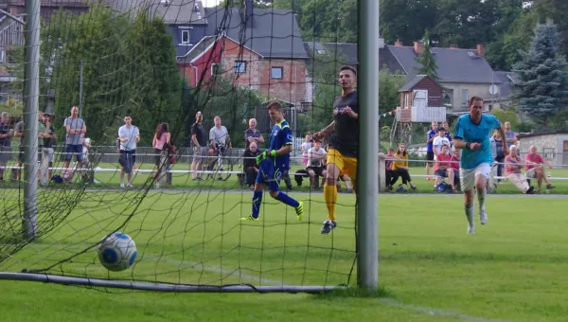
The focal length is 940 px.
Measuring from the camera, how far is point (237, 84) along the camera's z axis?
25.7ft

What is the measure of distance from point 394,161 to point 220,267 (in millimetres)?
18331

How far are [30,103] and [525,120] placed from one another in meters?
65.0

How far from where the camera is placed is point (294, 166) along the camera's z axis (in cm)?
2495

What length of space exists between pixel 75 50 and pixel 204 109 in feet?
8.22

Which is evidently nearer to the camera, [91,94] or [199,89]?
[199,89]

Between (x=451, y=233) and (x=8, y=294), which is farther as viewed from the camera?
(x=451, y=233)

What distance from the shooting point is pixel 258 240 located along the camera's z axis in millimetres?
11086

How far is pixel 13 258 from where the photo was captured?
9.11 metres

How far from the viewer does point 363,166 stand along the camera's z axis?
23.1 ft

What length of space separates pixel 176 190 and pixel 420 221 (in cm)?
519

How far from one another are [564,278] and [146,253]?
409 cm

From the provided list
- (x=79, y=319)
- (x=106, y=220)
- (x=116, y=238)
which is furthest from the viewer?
(x=106, y=220)

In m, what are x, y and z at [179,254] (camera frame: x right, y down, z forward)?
(-1.08, 0.96, 9.66)

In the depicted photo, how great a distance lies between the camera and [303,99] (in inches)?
319

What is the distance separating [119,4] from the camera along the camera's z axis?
9.55 metres

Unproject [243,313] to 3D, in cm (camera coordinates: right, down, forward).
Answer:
(-28, 105, 641)

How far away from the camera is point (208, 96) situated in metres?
7.86

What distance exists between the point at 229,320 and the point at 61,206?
12.7ft

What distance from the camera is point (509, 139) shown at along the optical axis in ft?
93.2

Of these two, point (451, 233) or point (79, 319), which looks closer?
point (79, 319)

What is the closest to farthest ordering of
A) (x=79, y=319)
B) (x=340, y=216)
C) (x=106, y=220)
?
(x=79, y=319)
(x=106, y=220)
(x=340, y=216)

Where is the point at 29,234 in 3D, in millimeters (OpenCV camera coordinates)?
(-2524, 729, 9289)
